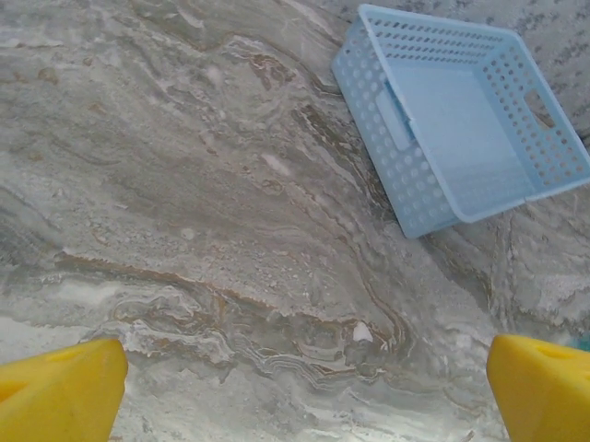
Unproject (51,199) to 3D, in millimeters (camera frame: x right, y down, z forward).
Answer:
(-177, -16, 255)

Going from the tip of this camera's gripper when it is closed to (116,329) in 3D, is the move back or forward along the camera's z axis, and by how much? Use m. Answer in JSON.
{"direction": "forward", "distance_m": 0.152}

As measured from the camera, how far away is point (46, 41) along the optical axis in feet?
0.965

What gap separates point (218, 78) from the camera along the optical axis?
36.1cm

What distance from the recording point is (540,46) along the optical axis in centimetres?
57.3

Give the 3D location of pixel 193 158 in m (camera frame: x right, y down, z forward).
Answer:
(-0.093, -0.055, 0.317)

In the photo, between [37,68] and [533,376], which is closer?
[533,376]

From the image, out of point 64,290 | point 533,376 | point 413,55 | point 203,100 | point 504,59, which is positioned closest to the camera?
point 533,376

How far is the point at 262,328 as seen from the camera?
29.2cm

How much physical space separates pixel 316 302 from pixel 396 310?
3.61 inches

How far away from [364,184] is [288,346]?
196 millimetres

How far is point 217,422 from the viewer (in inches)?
9.95

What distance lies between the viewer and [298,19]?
453 millimetres

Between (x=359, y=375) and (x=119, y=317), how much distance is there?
0.201 metres

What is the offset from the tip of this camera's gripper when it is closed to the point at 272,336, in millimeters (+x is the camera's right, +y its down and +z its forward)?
(-23, 58, 200)

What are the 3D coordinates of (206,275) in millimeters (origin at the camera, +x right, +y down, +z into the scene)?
(-73, 43, 286)

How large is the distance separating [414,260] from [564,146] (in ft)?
1.069

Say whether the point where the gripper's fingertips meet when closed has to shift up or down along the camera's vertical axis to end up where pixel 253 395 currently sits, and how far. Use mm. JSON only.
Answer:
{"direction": "down", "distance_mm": 96}

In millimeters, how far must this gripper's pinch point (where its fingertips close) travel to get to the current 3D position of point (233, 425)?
204

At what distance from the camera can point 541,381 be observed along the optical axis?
7.4cm

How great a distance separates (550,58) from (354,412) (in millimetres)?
643

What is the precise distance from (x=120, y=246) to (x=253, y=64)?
240 mm

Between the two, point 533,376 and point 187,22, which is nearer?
point 533,376

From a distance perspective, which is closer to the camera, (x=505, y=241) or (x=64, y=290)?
(x=64, y=290)

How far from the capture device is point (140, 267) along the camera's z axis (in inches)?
10.48

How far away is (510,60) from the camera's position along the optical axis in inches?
21.90

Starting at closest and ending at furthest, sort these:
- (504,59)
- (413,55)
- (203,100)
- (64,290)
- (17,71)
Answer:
(64,290) < (17,71) < (203,100) < (413,55) < (504,59)
